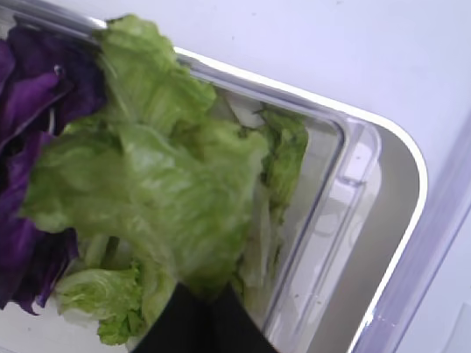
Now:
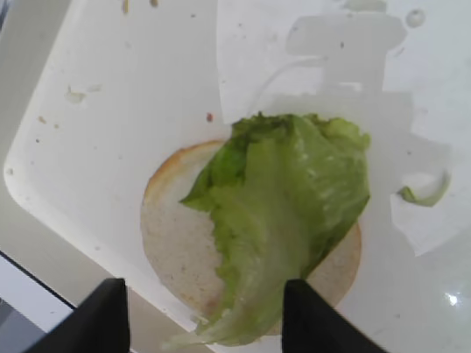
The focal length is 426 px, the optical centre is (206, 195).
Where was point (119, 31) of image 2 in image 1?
out of view
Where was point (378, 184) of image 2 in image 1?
out of view
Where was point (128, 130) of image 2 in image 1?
out of view
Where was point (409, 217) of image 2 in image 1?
out of view
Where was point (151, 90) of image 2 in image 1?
out of view
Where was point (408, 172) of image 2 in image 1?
out of view
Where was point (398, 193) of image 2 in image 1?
out of view
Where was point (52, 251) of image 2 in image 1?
out of view
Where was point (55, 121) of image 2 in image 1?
out of view
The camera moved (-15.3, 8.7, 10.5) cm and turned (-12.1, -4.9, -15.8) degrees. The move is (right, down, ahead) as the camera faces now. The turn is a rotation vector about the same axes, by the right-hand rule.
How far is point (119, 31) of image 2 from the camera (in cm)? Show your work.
Same point in image 1: out of view, so can't triangulate
Depth by eye: about 18.0 cm
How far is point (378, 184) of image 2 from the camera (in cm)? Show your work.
Same point in image 1: out of view, so can't triangulate
Depth by eye: about 16.9 cm
